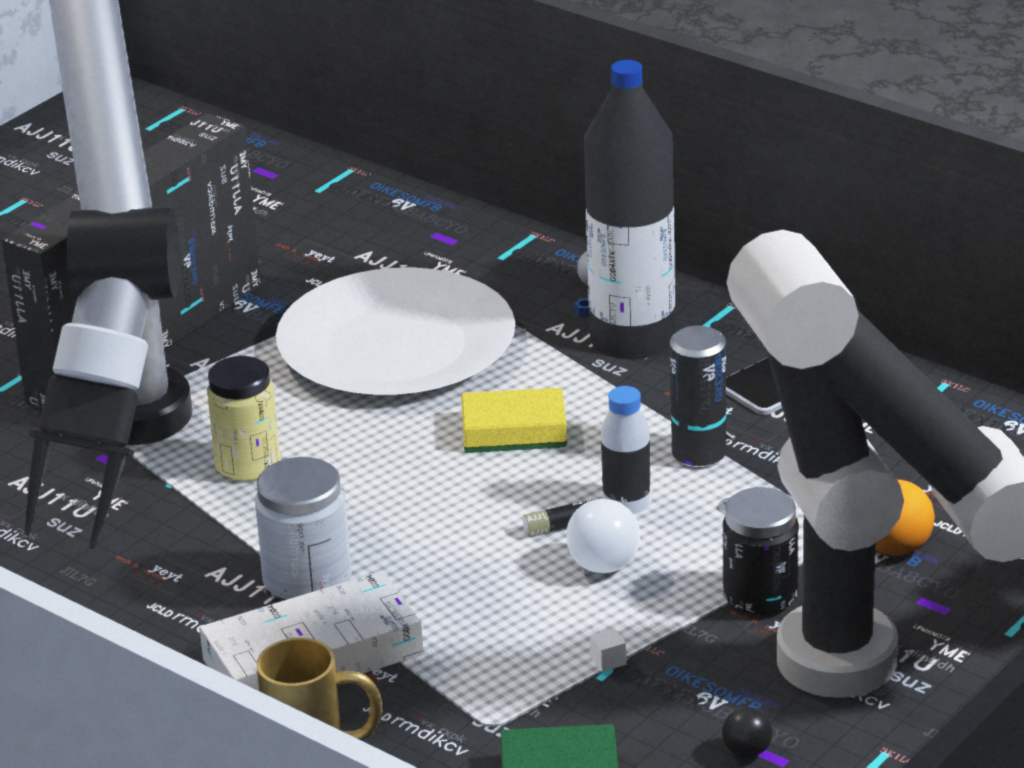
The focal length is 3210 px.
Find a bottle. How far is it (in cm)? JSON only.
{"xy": [626, 451], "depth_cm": 299.4}
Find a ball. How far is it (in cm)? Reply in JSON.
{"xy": [603, 536], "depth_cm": 291.5}
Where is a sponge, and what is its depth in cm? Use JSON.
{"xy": [514, 420], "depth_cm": 312.3}
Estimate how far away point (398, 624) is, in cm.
284.1
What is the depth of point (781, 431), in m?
3.15
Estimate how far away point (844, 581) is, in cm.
274.9
